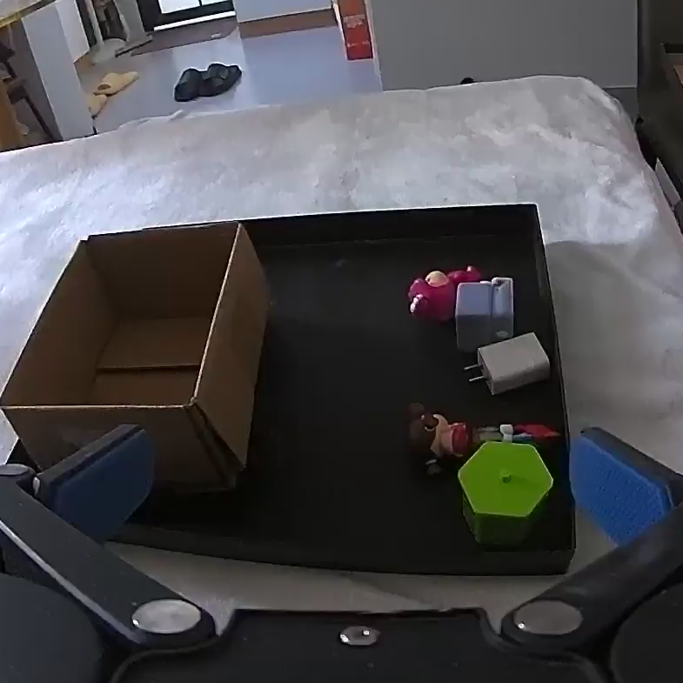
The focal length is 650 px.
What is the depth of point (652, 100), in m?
0.788
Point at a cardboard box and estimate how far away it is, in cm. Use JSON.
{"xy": [150, 326], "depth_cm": 52.4}
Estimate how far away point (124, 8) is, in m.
3.025
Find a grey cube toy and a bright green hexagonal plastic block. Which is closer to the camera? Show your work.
Grey cube toy: pixel (483, 303), depth: about 44.5 cm
Bright green hexagonal plastic block: pixel (507, 480), depth: about 33.1 cm
Depths: 33.1 < 44.5
Answer: bright green hexagonal plastic block
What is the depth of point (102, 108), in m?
2.326
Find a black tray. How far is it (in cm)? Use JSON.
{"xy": [329, 492], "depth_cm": 38.8}
